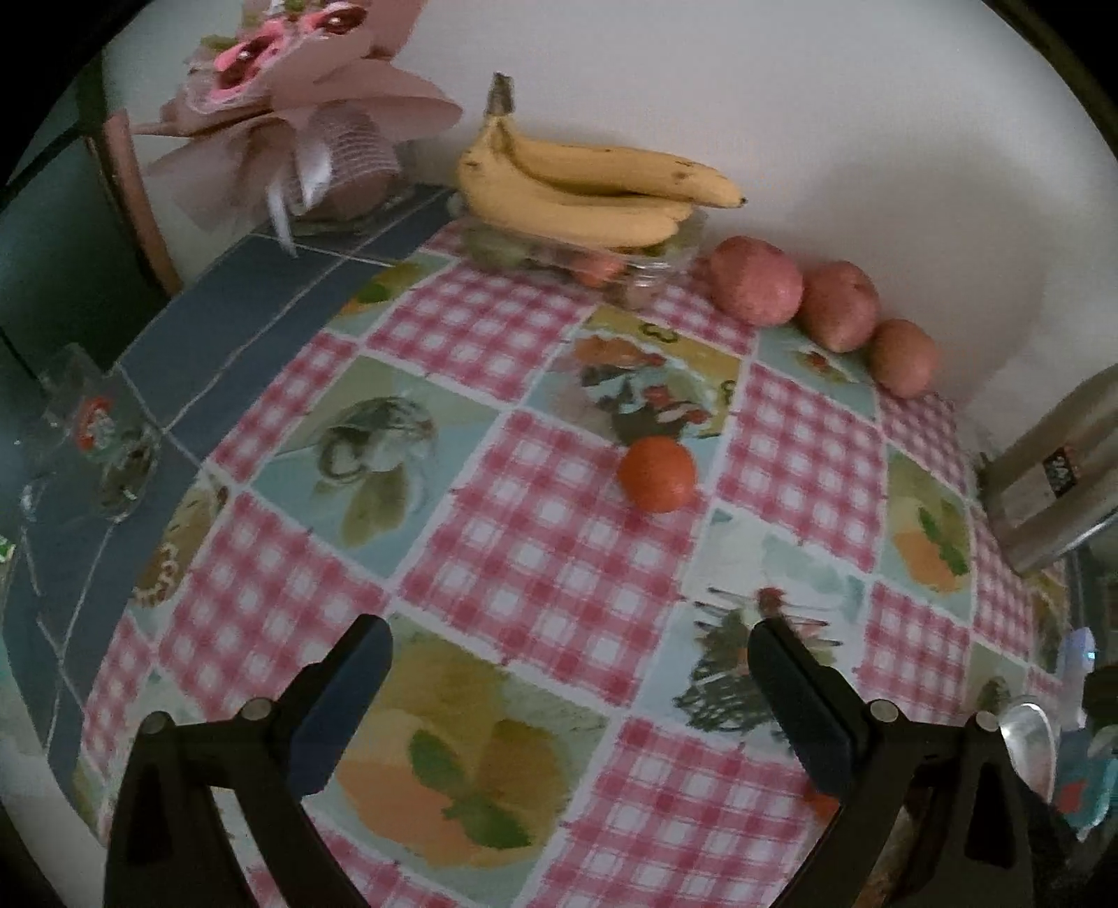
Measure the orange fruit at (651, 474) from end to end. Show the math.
True size: about 3.9 cm
Endpoints: (617, 474), (696, 474)
Size in the image = 696 - 617 = 79 px
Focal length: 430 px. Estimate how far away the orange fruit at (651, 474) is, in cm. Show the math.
Depth = focal length * true size / size in the image = 430 * 3.9 / 79 = 21.2 cm
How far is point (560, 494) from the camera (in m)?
0.22
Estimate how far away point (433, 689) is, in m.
0.17
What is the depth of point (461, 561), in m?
0.20
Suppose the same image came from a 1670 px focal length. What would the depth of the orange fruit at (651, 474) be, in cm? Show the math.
Depth = focal length * true size / size in the image = 1670 * 3.9 / 79 = 82.4 cm
